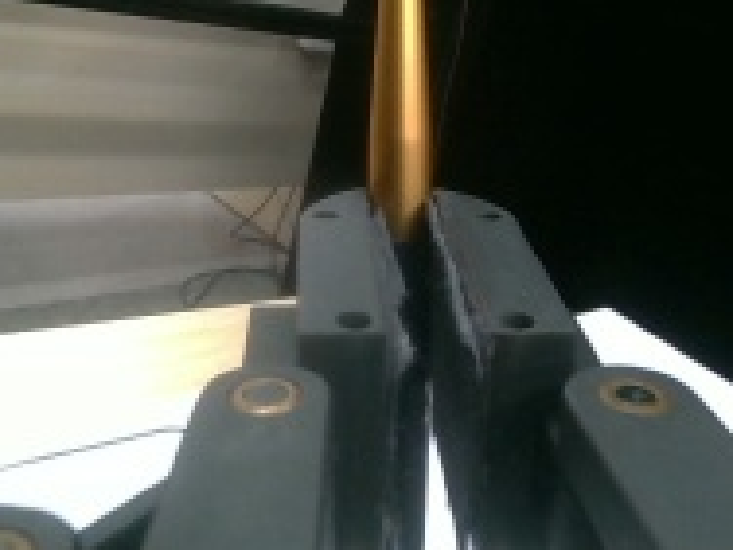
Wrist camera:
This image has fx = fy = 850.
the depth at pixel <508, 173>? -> Approximately 65.9 in
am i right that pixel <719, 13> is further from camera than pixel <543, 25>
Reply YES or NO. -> NO
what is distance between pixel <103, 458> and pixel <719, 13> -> Approximately 52.8 in
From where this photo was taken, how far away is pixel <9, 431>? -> Approximately 14.7 in
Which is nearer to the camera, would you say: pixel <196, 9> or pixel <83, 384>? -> Pixel <83, 384>
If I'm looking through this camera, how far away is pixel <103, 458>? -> Approximately 8.7 in
